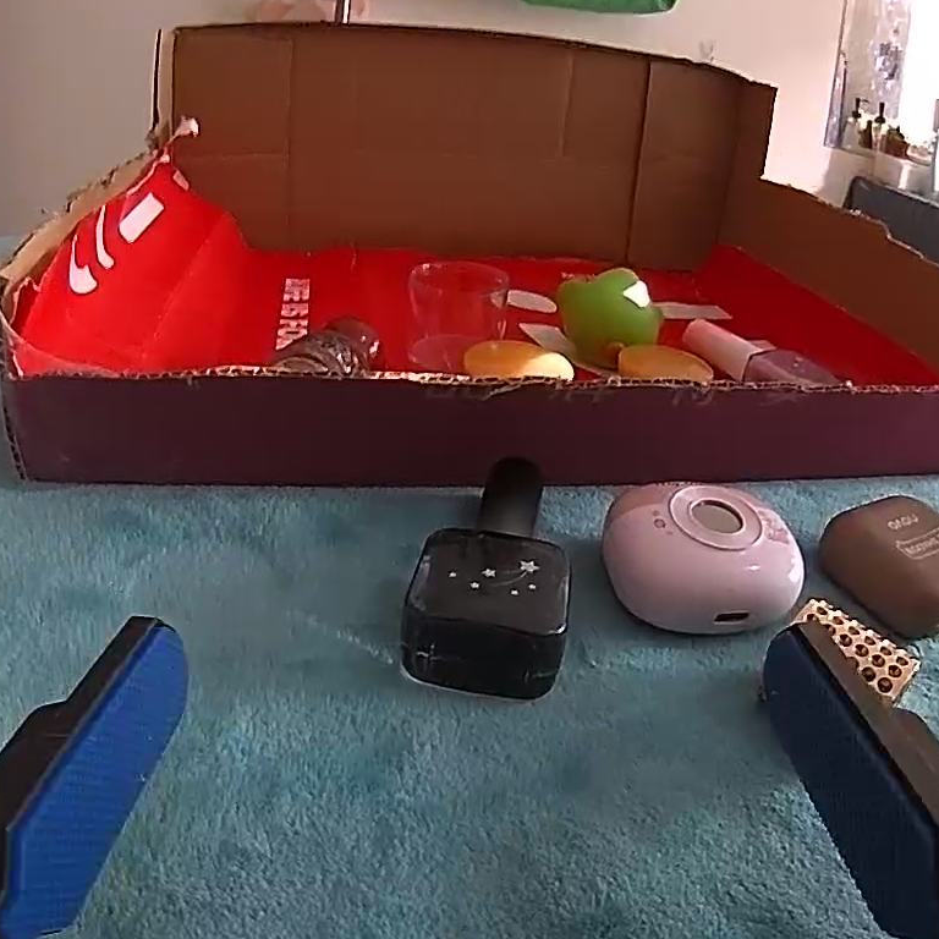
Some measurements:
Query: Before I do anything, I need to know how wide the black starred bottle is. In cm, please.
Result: around 3.3 cm
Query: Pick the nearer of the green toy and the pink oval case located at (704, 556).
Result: the pink oval case
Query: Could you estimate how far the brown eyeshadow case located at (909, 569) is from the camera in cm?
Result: around 17.6 cm
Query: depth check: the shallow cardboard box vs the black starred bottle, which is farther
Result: the shallow cardboard box
